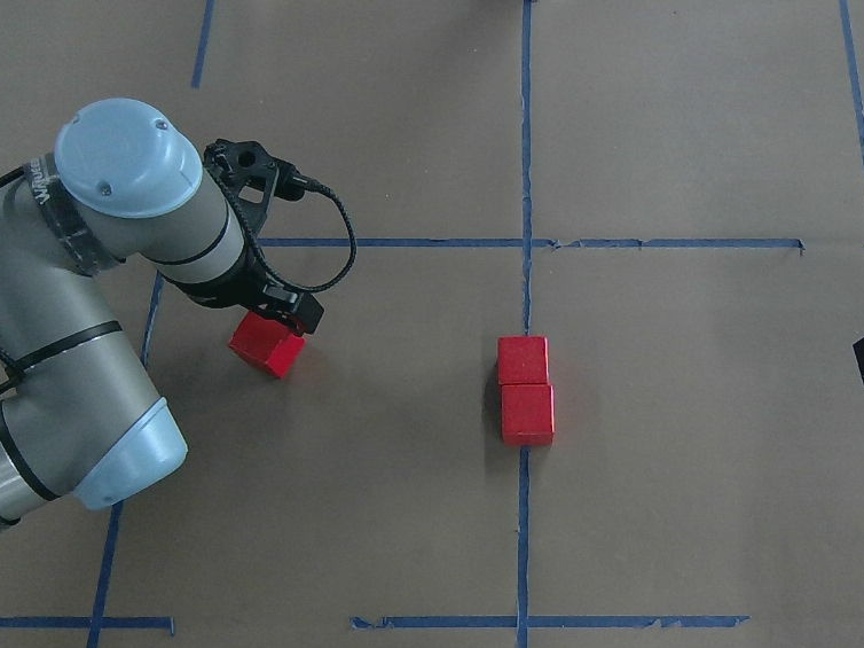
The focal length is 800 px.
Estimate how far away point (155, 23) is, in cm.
99.7
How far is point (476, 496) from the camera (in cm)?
79.6
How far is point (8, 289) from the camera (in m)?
0.505
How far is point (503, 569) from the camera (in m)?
0.770
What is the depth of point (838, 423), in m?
0.825
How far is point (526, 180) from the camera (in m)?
0.928
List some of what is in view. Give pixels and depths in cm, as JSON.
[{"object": "red block from side", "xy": [527, 410], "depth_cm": 77.9}, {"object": "red block", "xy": [521, 358], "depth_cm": 79.4}]
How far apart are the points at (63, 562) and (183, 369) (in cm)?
21.2
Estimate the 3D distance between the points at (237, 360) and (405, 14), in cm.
48.7
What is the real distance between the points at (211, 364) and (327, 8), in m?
0.483
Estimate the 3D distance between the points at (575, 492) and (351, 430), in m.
0.238
